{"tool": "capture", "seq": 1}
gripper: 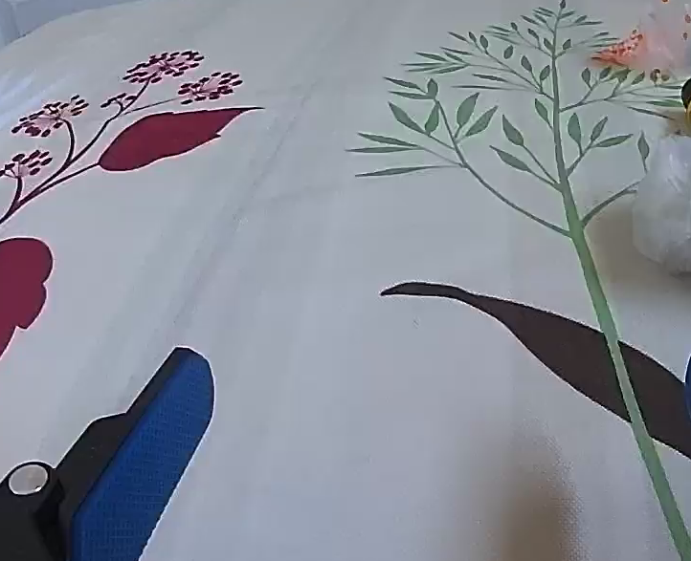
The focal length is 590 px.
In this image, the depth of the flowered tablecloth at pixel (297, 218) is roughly 21.4 centimeters.
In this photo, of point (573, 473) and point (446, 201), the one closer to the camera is point (573, 473).
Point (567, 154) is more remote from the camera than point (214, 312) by 3.8 centimeters.
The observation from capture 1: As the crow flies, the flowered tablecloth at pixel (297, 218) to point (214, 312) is 5.1 centimeters.
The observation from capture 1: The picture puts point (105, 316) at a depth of 18.9 centimeters.
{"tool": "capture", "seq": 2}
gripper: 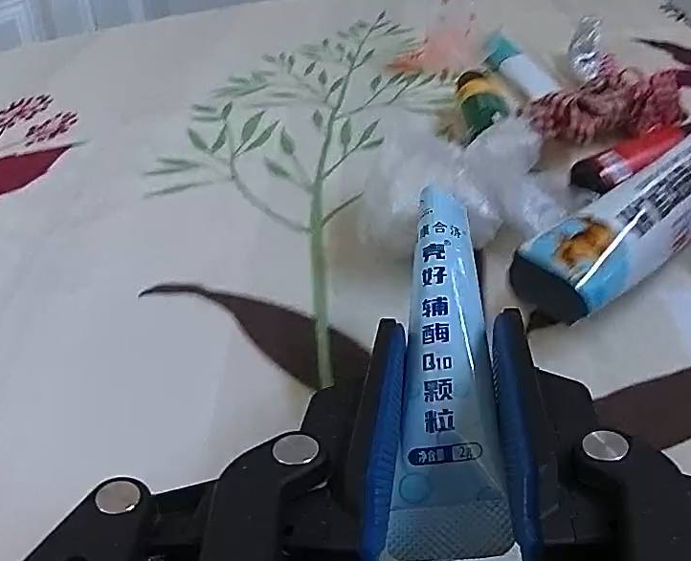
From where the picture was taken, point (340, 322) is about 18.2 centimeters away.
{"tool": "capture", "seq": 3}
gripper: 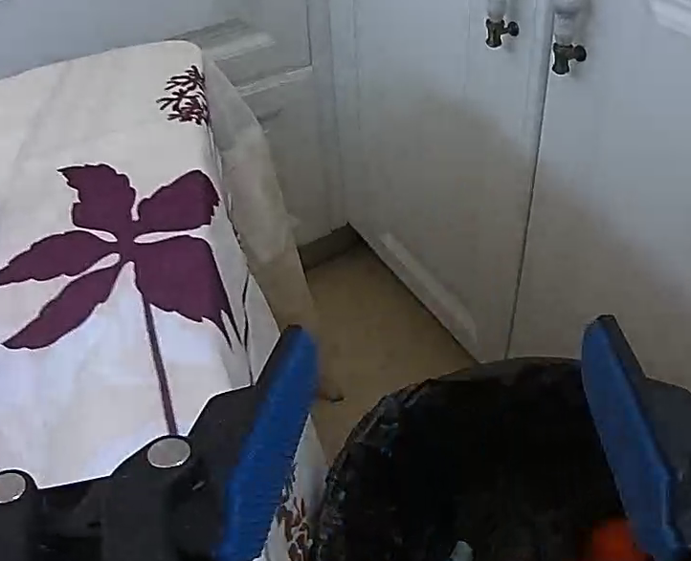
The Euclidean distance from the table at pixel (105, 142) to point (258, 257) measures 24.2 centimeters.
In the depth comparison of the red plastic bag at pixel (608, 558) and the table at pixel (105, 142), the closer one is the table.
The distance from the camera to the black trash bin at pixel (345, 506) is 32.7 centimeters.
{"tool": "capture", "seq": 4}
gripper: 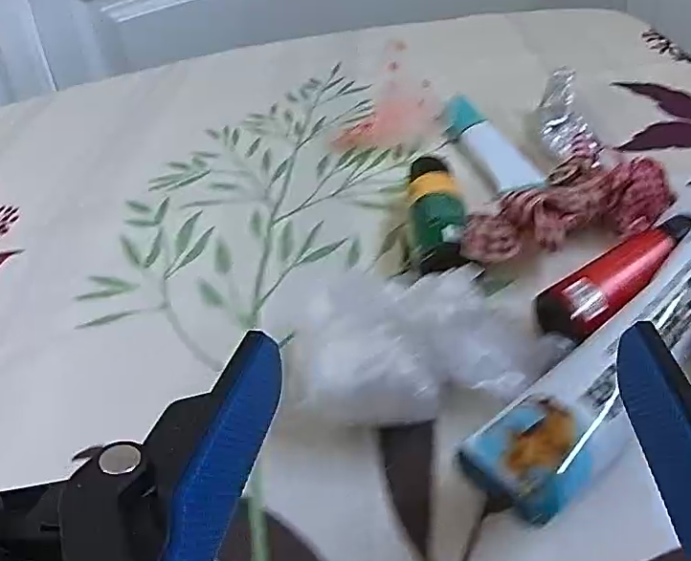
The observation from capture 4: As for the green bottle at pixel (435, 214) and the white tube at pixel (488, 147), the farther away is the white tube.
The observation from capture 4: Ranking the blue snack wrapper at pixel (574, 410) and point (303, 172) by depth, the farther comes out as point (303, 172).
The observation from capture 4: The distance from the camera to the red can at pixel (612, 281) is 16.7 centimeters.
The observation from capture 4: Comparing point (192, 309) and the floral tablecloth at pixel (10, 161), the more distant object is the floral tablecloth at pixel (10, 161).
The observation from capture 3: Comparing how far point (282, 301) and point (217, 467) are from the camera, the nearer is point (217, 467).
